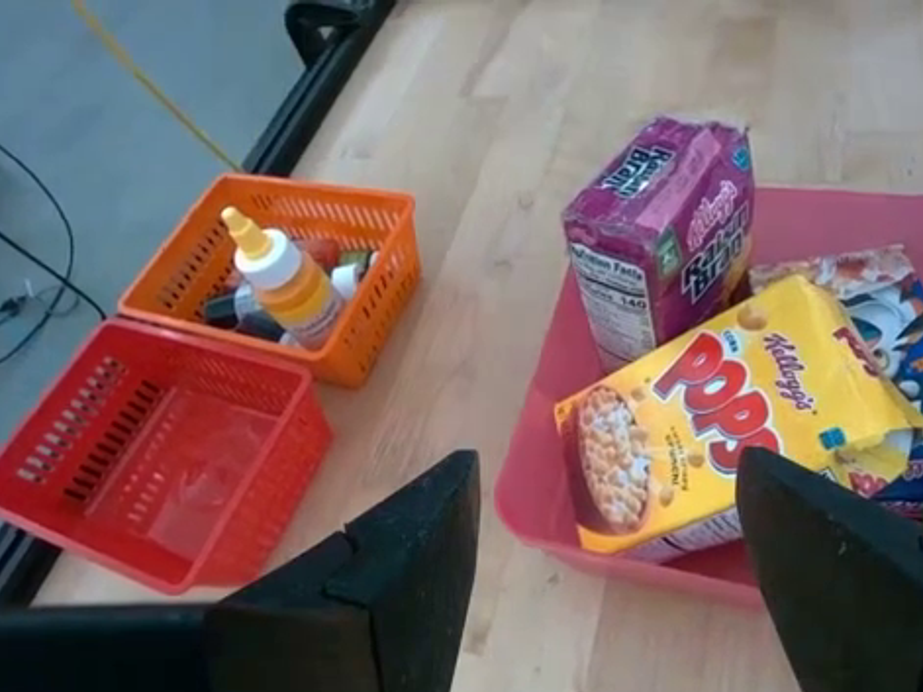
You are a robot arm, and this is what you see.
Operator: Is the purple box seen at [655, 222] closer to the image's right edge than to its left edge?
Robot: yes
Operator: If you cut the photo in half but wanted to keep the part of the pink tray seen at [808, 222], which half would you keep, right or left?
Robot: right
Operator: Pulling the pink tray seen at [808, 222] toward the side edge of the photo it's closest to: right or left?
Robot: right
